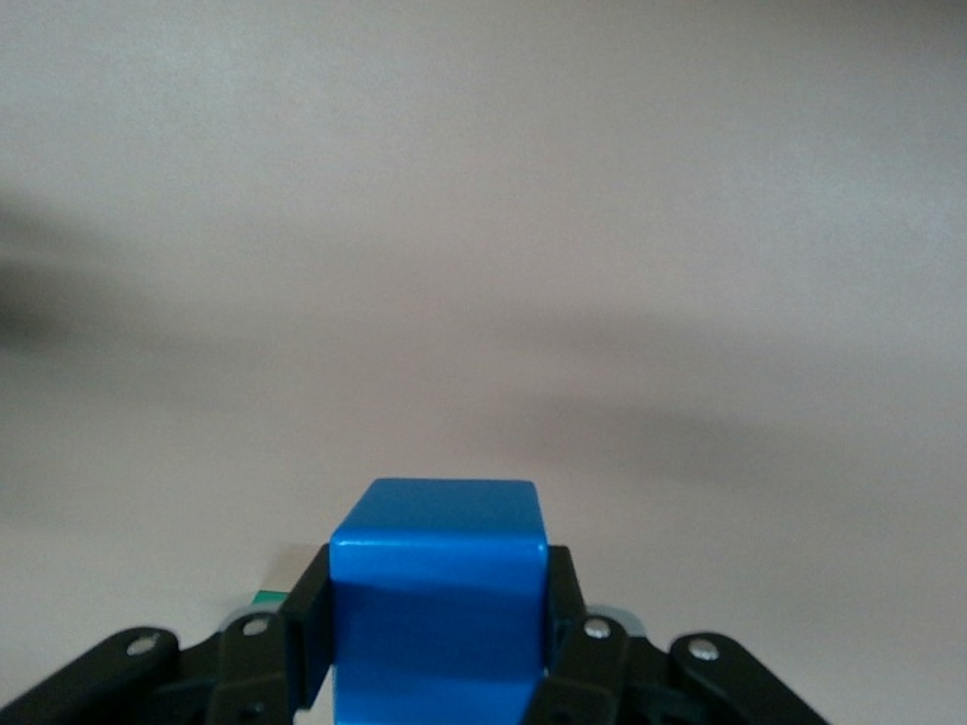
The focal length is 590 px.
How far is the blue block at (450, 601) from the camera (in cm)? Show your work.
Real size ≈ 4.8 cm
Edge pixels: (334, 601), (543, 601)
Apparent size = 543 − 334 = 209 px
Distance from the camera = focal length × real size ÷ apparent size = 590 × 4.8 ÷ 209 = 13.6 cm
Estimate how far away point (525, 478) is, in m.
0.506
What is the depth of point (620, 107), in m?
0.422
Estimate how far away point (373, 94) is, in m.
0.415
